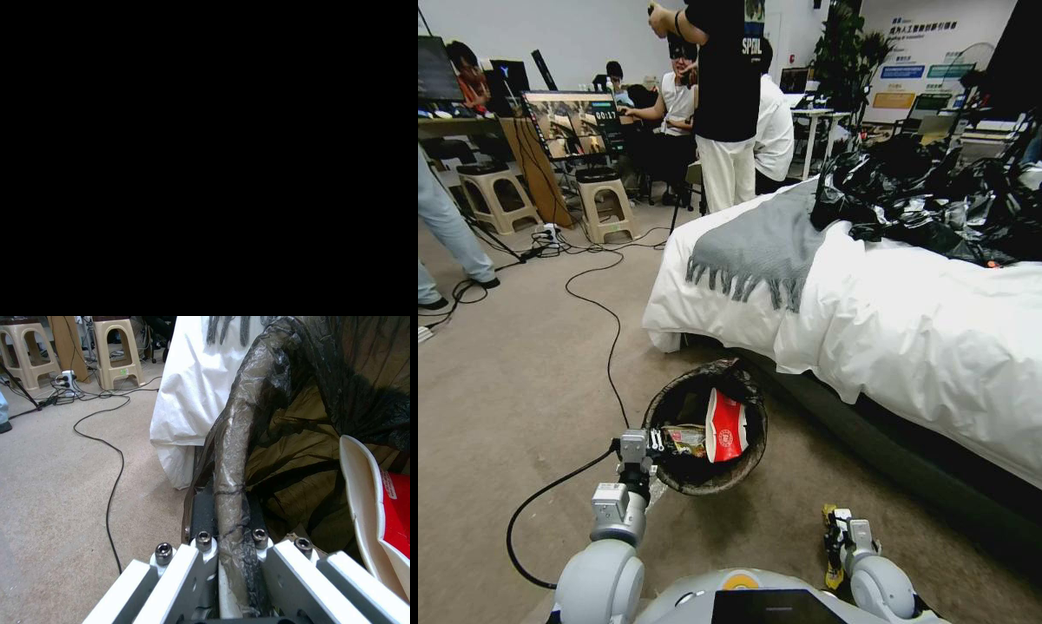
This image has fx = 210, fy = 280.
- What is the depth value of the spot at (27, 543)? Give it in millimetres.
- 600 mm.
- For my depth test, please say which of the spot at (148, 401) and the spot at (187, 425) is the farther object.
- The spot at (148, 401).
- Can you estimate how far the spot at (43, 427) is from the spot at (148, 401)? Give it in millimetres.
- 616 mm.
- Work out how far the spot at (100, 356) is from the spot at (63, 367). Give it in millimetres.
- 506 mm.
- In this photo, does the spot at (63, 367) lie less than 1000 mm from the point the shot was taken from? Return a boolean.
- False
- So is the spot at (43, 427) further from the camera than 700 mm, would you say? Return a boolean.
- True
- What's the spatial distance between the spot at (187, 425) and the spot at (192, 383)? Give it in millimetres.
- 84 mm.
